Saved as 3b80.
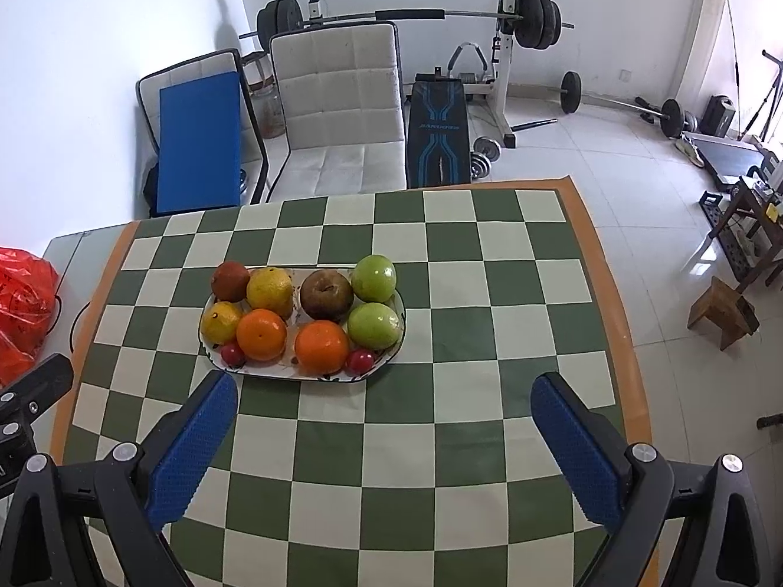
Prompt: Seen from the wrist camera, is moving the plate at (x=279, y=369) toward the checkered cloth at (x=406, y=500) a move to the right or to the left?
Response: Right

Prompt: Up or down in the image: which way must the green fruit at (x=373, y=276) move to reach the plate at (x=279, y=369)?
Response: Down

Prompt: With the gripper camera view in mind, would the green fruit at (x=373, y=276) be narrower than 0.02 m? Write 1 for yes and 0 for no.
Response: 0

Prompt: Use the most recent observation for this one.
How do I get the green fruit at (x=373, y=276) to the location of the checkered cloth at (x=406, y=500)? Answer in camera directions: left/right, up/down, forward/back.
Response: Right 0.036 m, down 0.239 m, back 0.085 m

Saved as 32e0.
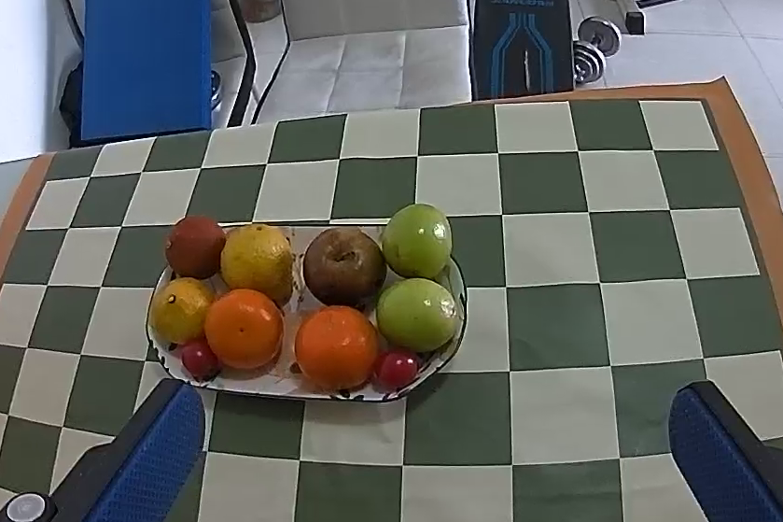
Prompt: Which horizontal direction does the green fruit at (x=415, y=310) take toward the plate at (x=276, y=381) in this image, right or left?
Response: Left

